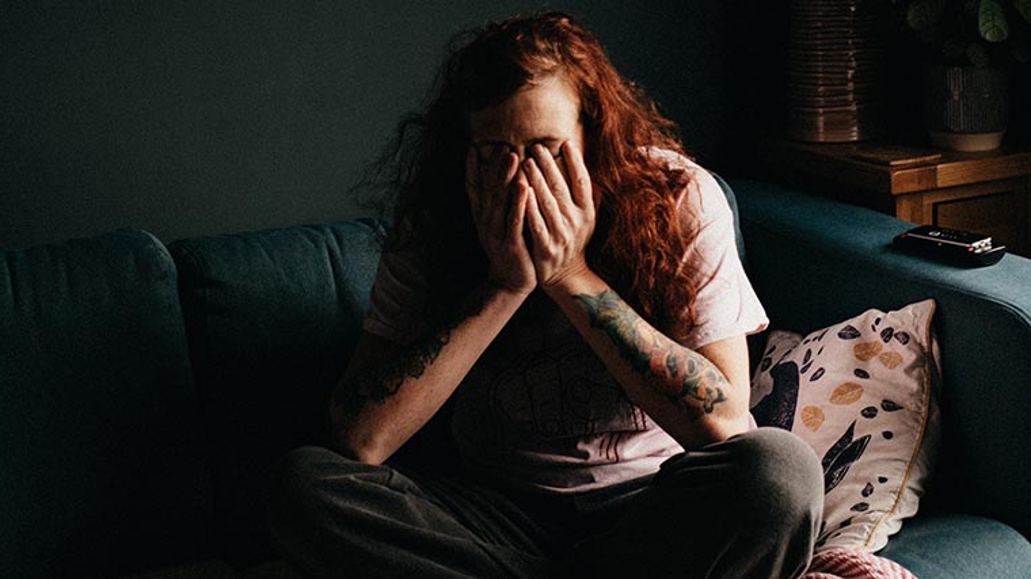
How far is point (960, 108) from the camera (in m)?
2.299
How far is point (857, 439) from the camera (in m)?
1.814
